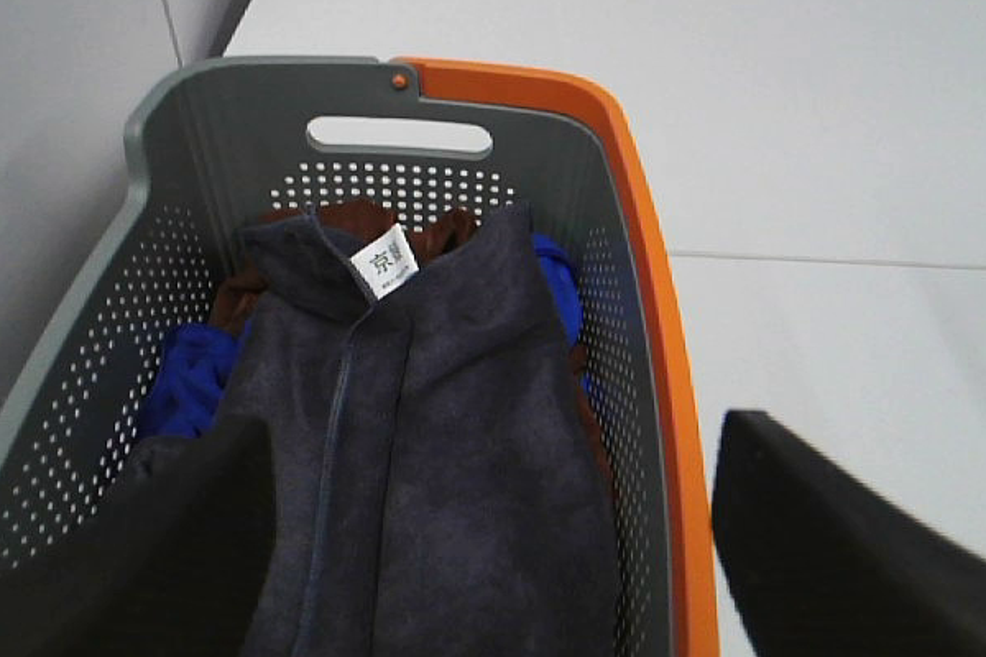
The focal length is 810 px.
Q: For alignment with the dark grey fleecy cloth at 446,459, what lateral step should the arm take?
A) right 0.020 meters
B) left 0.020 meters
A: B
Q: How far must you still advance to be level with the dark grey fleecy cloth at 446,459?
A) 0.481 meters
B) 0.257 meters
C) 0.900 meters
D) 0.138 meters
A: B
